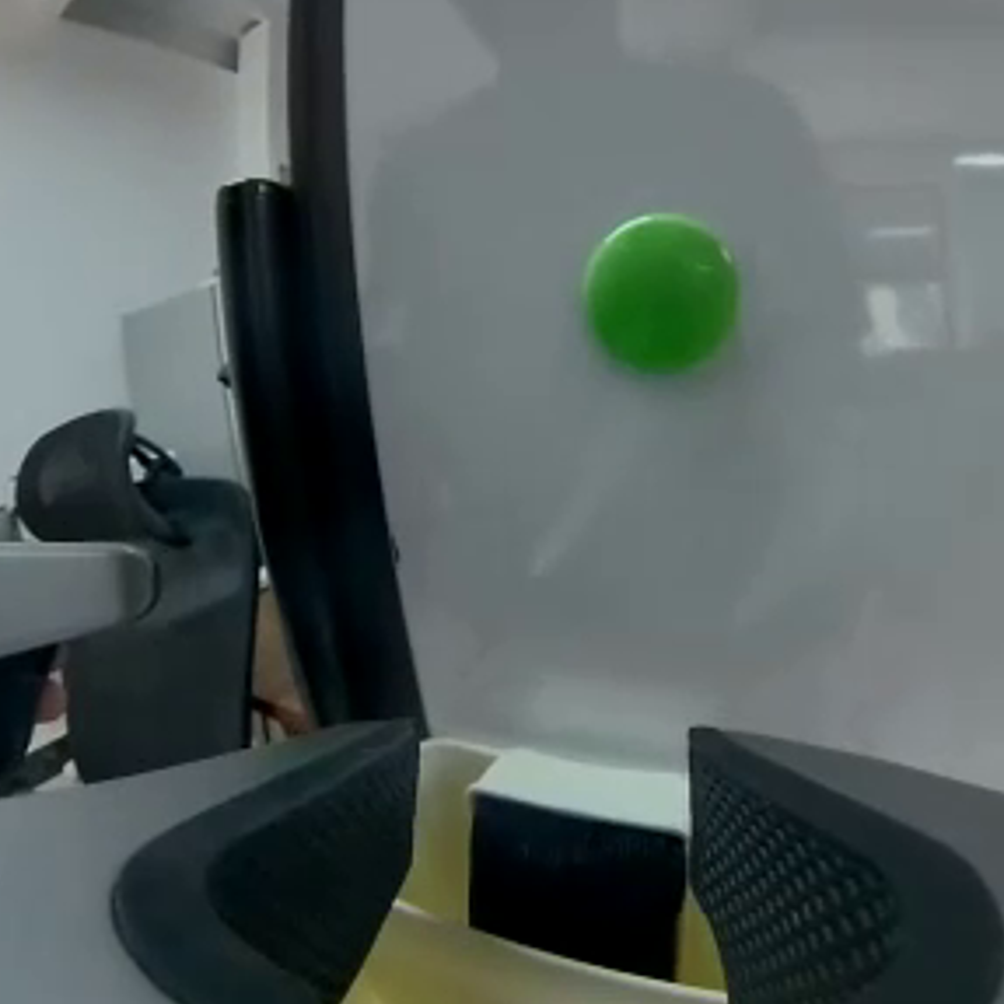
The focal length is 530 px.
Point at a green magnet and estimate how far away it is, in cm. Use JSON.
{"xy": [662, 292], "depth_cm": 10.4}
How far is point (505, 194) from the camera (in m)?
0.113
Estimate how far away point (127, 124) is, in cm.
176.0
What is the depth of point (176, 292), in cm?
204.6
